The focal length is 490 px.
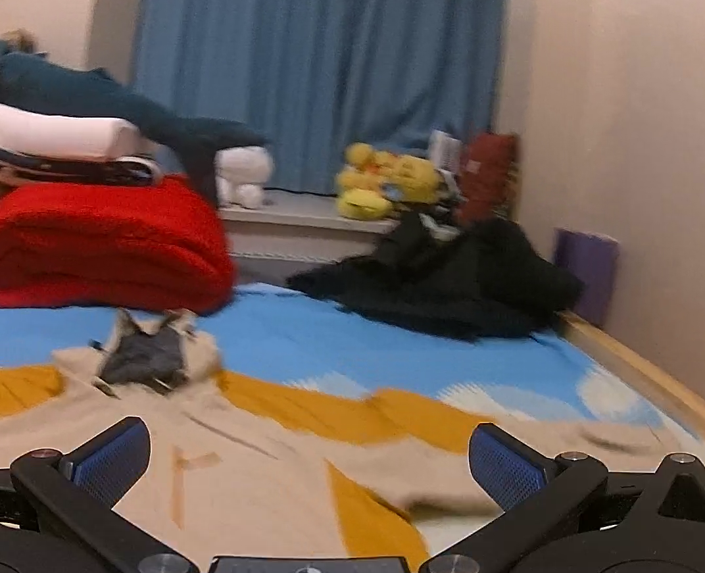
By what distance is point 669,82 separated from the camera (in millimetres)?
1180

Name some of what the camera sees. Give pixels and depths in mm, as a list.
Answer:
- red blanket (104, 243): 881 mm

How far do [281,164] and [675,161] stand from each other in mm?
1608

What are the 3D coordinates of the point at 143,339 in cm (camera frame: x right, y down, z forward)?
(-35.3, 8.8, 78.2)

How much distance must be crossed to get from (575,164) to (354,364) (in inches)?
49.92

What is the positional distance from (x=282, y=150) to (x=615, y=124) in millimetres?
1402

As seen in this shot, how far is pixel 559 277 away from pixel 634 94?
79.9 centimetres

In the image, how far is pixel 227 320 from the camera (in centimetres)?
98.4

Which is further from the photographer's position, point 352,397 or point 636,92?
point 636,92

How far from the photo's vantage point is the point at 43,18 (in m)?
1.176

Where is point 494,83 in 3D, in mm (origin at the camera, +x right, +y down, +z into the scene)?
(714, -1002, 2227)

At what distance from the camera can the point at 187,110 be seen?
201.2 centimetres

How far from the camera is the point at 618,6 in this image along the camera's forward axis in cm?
135.2

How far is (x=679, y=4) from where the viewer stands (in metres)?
1.065

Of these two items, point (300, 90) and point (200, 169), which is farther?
point (300, 90)

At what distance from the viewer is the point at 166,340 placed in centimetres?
77.0

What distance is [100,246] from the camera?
882 mm

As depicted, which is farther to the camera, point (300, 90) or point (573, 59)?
point (300, 90)
